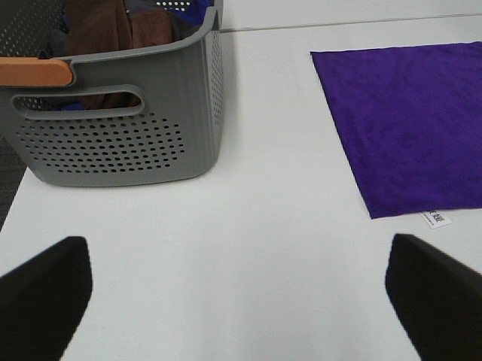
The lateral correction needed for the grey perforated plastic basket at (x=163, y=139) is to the left.
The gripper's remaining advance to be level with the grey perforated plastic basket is 287 millimeters.
